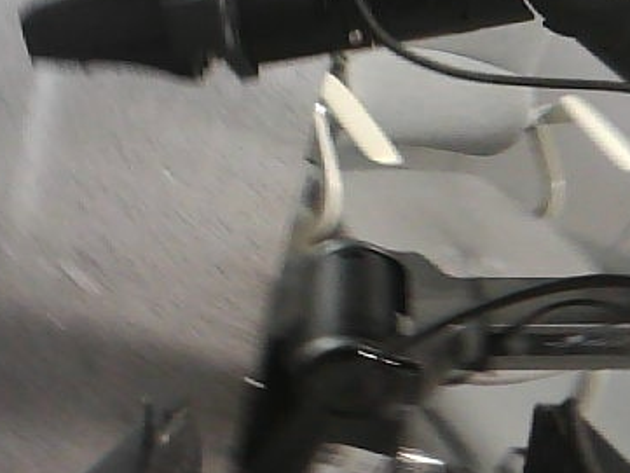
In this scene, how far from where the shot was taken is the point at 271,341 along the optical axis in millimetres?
500

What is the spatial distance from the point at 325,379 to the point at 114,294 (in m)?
0.125

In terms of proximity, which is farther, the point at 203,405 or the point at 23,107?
the point at 23,107

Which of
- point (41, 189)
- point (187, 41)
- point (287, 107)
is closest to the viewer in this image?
point (187, 41)

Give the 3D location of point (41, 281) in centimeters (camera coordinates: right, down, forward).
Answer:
(-14.4, 2.4, 46.6)

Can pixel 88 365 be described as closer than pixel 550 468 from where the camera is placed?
No

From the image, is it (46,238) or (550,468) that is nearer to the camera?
(550,468)

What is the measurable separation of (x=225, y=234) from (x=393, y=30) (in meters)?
0.240

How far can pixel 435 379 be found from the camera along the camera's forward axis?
48.1cm

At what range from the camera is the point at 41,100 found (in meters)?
0.579

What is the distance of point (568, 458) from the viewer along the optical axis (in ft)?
0.315

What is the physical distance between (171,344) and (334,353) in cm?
8.8

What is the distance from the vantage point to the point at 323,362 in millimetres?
460

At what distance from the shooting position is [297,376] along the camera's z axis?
18.44 inches

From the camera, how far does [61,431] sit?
1.338 feet

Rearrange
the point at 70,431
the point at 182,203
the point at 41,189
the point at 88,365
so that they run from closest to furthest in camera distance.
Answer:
the point at 70,431 → the point at 88,365 → the point at 41,189 → the point at 182,203

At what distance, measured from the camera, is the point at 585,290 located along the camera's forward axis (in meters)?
0.510

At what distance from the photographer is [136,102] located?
62.0 centimetres

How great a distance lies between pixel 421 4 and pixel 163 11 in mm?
100

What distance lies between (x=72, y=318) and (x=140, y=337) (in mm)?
36

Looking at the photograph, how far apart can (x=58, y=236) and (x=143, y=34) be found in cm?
19.6

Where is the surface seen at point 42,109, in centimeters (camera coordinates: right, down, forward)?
(-17.6, -8.3, 57.2)

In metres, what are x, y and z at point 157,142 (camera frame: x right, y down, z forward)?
(-0.107, -0.065, 0.596)
